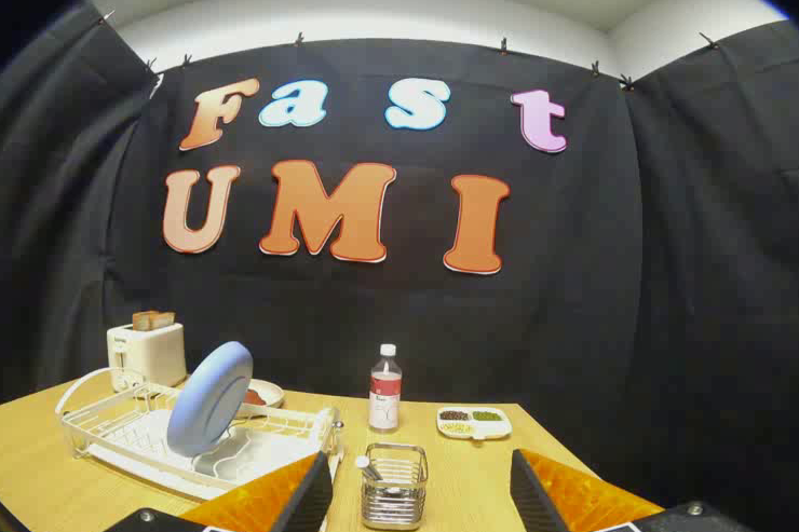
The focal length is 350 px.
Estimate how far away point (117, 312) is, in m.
0.841
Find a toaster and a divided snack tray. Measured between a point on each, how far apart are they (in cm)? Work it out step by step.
Toaster: at (143, 350), depth ~ 56.5 cm
Divided snack tray: at (474, 423), depth ~ 67.6 cm
Offset in the image plane ~ 70.3 cm
Depth offset = 67.6 - 56.5 = 11.1 cm
Total distance = sqrt(offset in the image plane**2 + depth offset**2) = sqrt(70.3**2 + 11.1**2) = 71.2 cm
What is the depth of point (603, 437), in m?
0.886
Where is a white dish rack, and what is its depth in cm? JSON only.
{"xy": [282, 428], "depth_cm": 56.5}
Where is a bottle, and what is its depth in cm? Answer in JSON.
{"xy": [388, 371], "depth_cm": 63.2}
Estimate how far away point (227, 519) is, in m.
0.081
